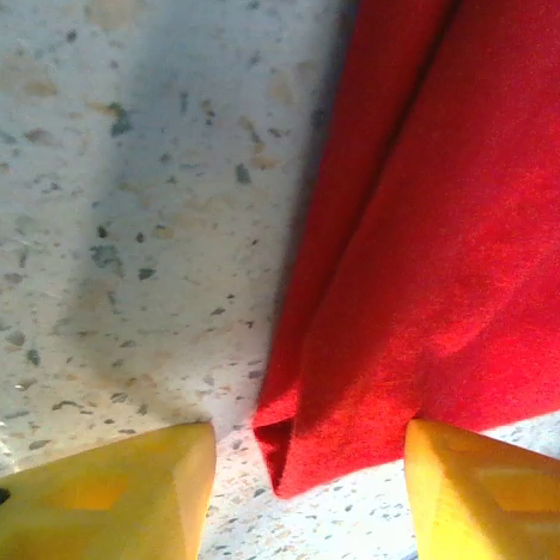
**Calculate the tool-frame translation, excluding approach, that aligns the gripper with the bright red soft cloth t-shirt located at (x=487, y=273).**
right 34 millimetres, then up 32 millimetres

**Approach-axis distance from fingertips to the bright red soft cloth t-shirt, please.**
12 millimetres

